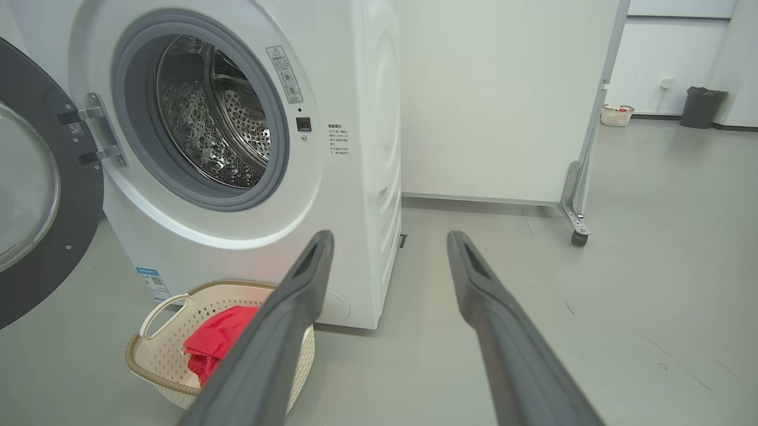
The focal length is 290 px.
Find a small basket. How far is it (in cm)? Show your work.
Position in the image: (156, 358)
Opposite edges: (152, 383), (227, 280)
Span in pixels = sqrt((227 - 152)^2 + (383 - 280)^2) = 127 px
Physical span: about 22.4 cm
Distance = focal length * physical span / span in pixels = 290 * 22.4 / 127 = 51.1 cm
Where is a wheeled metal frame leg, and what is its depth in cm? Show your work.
Position in the image: (575, 218)
Opposite edges: (568, 168), (578, 246)
Span in pixels = sqrt((578 - 568)^2 + (246 - 168)^2) = 79 px
Physical span: about 26.3 cm
Distance = focal length * physical span / span in pixels = 290 * 26.3 / 79 = 96.5 cm
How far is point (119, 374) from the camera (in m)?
0.577
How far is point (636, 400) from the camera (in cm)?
48.4
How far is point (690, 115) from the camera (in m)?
2.199
